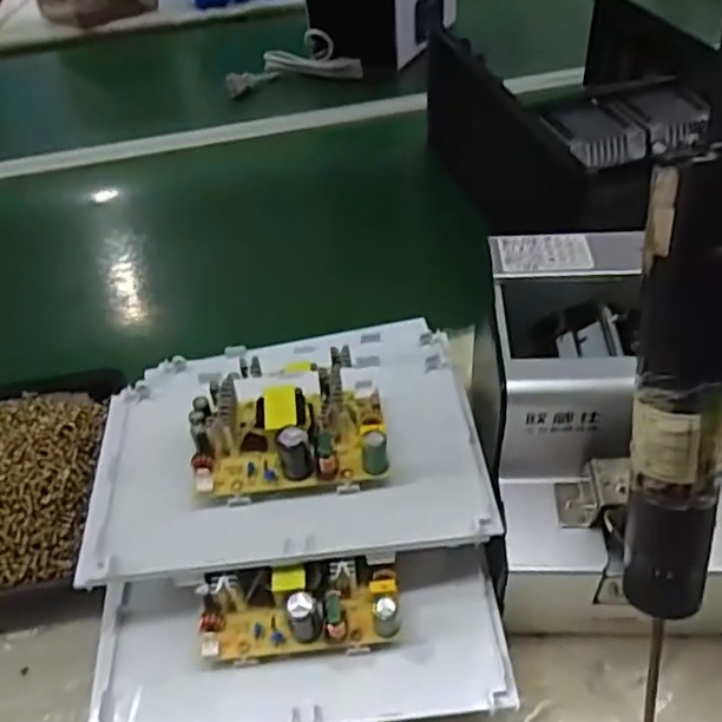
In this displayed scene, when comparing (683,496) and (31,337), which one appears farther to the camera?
(31,337)

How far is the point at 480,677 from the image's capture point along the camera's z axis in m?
0.331

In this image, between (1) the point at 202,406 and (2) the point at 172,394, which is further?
(2) the point at 172,394

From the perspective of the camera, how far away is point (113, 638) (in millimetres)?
352

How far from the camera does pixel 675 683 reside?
1.187 feet

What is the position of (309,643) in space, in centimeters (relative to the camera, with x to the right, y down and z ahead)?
(-2.5, 13.6, 33.4)

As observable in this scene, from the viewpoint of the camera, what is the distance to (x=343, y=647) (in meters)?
0.332

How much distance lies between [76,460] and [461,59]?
0.489 metres

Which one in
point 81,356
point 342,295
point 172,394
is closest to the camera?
point 172,394

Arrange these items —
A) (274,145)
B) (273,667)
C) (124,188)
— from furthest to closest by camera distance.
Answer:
(124,188) → (274,145) → (273,667)

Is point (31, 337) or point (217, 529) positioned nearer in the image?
point (217, 529)

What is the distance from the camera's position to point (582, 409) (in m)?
0.330

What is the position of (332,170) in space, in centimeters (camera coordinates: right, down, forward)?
(-4.5, -29.9, 108.9)

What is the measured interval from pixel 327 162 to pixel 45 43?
0.485 m

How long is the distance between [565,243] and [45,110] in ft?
5.114

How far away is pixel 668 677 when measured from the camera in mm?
363

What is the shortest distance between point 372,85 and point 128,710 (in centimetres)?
84.3

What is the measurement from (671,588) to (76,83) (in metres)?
1.211

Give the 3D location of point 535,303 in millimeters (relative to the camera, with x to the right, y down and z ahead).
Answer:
(98, -32, 390)

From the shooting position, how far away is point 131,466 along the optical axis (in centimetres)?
36.8

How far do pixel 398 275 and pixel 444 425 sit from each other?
805 millimetres

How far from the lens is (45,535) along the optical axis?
390mm

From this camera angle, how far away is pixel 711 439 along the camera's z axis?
0.269 metres
